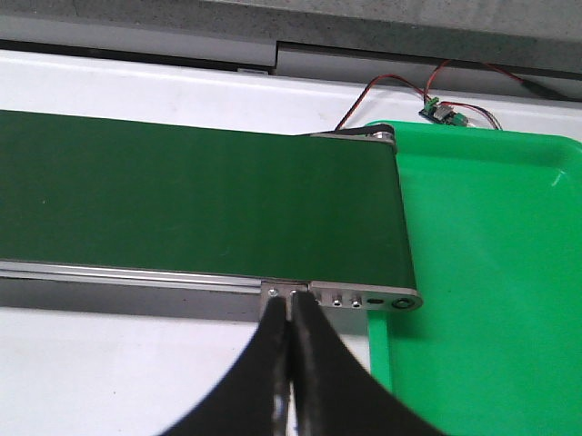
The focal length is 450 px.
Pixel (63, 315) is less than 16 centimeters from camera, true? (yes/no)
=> No.
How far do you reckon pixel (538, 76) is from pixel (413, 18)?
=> Somewhere around 18.8 centimeters.
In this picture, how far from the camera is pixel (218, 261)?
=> It's about 31.4 centimeters away.
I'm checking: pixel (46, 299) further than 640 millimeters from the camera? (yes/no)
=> No.
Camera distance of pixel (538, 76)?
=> Pixel (538, 76) sits about 55.7 centimeters away.
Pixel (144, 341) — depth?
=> Its depth is about 34.2 centimeters.
